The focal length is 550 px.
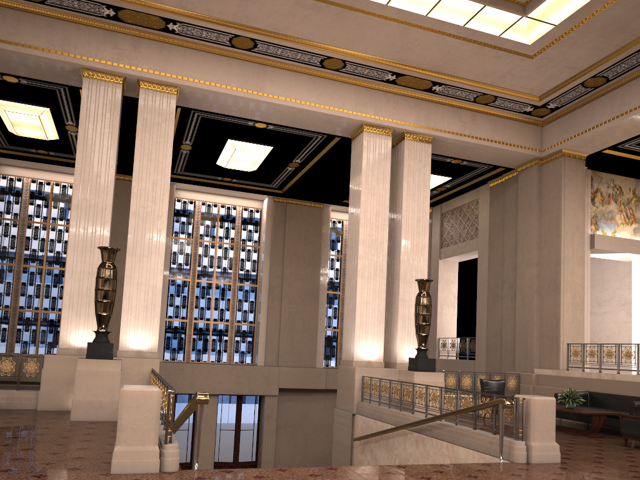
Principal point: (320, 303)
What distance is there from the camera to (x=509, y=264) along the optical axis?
48.4ft

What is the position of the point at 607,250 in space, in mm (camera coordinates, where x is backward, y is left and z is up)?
(-14385, -7502, 1366)

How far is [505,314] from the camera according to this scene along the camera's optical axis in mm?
14740

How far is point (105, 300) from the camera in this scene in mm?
8942

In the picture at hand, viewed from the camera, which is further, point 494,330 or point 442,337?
point 442,337

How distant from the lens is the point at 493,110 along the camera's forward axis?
1322cm

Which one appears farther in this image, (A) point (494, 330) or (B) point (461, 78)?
(A) point (494, 330)

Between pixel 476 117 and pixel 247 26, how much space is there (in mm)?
5821

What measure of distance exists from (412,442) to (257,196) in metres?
11.7

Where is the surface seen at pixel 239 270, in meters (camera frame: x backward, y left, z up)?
(-18.60, 2.73, 1.11)

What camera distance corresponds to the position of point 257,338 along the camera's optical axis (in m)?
18.3

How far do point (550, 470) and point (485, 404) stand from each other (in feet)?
3.46

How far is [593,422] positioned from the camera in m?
9.47

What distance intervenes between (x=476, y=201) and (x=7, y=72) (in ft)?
40.6

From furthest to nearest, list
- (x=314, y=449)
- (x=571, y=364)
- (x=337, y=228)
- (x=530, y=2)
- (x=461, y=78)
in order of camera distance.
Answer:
1. (x=337, y=228)
2. (x=314, y=449)
3. (x=571, y=364)
4. (x=461, y=78)
5. (x=530, y=2)

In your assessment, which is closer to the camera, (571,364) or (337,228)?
(571,364)

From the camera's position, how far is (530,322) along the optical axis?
1360 cm

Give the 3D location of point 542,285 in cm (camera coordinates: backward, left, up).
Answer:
(-1352, -547, 42)

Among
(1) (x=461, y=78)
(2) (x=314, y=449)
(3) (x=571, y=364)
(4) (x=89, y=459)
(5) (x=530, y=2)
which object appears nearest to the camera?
(4) (x=89, y=459)

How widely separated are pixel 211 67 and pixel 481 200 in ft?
28.9

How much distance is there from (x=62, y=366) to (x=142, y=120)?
489cm

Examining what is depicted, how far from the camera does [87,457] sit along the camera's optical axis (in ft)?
19.4

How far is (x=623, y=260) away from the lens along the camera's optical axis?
15.5 meters
